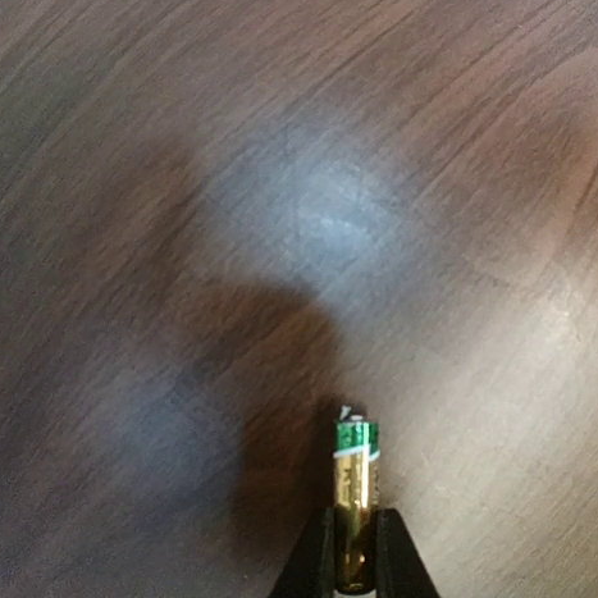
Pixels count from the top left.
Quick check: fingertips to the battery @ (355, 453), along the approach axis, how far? Looking down the gripper's axis, the fingertips are behind the battery by 0.6 centimetres.
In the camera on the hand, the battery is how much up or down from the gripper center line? In the wrist view, the vertical jog that puts the tool tip in line with the battery is 1.9 centimetres up.
